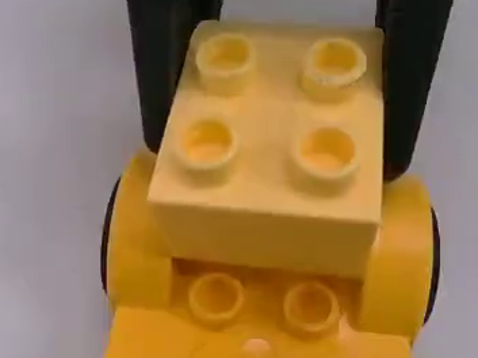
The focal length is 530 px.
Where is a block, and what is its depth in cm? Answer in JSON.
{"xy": [266, 181], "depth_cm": 7.4}
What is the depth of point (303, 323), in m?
0.09
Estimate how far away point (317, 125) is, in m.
0.07
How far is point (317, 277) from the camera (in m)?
0.09
